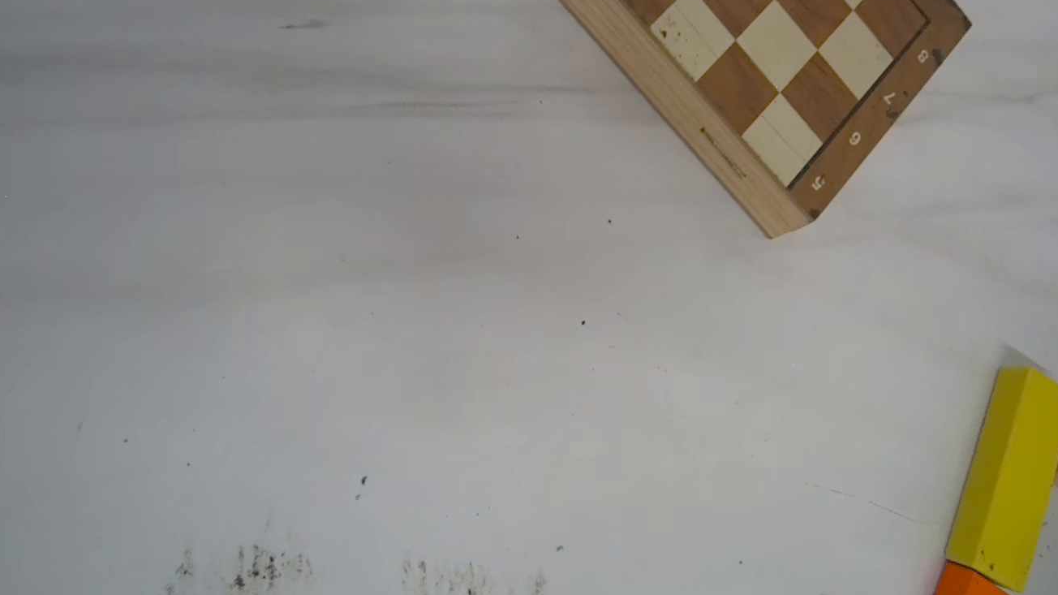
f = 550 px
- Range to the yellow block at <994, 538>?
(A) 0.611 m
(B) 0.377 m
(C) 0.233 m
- (C) 0.233 m
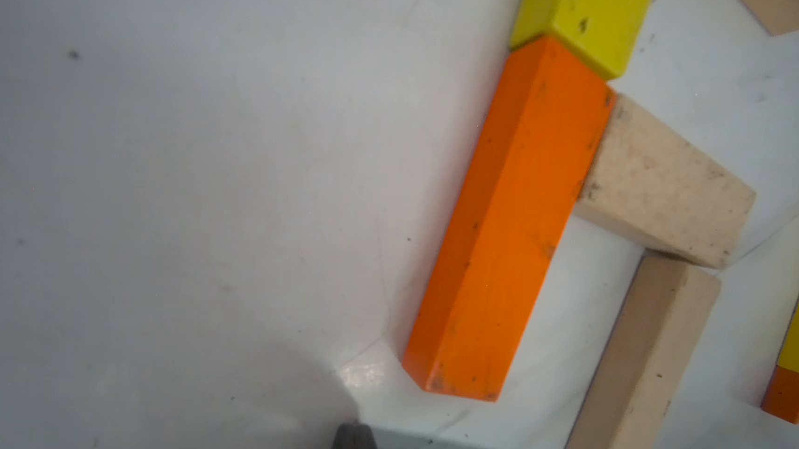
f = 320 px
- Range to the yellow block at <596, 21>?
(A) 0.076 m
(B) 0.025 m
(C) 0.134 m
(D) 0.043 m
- (A) 0.076 m
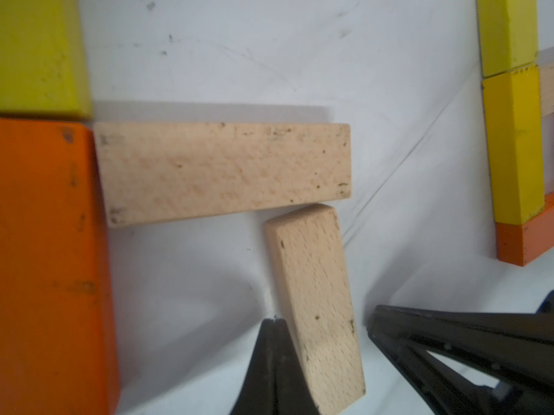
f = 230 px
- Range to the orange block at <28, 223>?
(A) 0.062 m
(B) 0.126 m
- (A) 0.062 m
